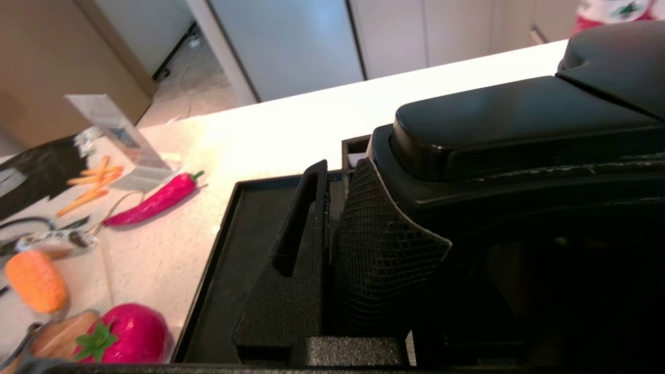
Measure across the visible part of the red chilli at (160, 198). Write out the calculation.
Real size ≈ 15.0 cm
Edge pixels: (117, 225), (202, 173)
Size in pixels = √((202 - 117)² + (225 - 173)²) = 100 px
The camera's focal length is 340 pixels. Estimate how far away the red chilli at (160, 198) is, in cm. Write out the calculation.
Distance from the camera = focal length × real size / size in pixels = 340 × 15.0 / 100 = 51.0 cm
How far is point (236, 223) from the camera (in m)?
0.45
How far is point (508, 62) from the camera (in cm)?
50.0
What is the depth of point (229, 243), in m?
0.43
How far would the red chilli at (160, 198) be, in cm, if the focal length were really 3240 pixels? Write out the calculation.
Distance from the camera = focal length × real size / size in pixels = 3240 × 15.0 / 100 = 486.0 cm
